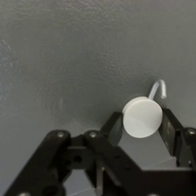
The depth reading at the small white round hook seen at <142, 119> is 0.162m.
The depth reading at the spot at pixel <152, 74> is 0.157m.
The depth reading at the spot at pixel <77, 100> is 0.155m.
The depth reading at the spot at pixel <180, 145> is 0.121m.
